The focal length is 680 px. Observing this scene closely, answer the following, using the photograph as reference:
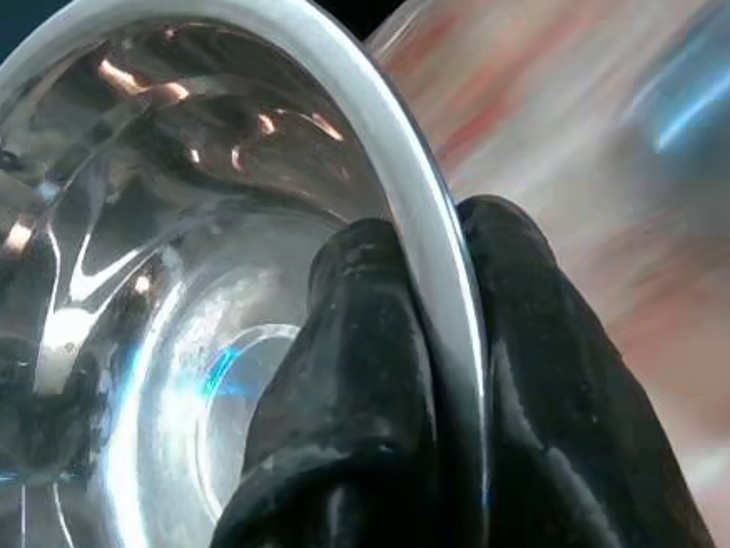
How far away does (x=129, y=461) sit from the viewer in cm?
14.5

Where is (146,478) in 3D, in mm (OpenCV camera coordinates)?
(-46, 43, 143)

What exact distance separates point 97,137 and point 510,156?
0.258 m

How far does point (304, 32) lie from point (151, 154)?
63 millimetres

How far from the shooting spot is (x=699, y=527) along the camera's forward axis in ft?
0.199

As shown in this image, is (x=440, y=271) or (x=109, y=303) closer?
(x=440, y=271)

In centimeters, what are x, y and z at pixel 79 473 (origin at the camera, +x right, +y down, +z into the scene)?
(-6.1, 4.3, 14.7)

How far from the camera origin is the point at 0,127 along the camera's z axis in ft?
0.432

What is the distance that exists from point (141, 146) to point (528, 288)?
0.094m

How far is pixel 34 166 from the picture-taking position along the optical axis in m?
0.138

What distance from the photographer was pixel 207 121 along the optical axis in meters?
0.124

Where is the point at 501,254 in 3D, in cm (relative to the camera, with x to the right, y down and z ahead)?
(1.4, -0.2, 7.0)

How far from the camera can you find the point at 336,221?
122mm

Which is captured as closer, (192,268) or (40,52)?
(40,52)

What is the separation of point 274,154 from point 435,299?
0.216 ft

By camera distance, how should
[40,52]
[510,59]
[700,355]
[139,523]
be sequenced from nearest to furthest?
[40,52] → [139,523] → [700,355] → [510,59]

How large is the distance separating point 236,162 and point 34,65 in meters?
0.037

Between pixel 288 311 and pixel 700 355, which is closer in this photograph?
pixel 288 311

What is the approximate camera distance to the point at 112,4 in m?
0.107

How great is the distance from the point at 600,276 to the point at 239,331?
0.144 meters

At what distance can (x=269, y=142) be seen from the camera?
0.121m

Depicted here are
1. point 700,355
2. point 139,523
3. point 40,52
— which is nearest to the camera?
point 40,52

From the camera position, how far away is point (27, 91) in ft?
0.412
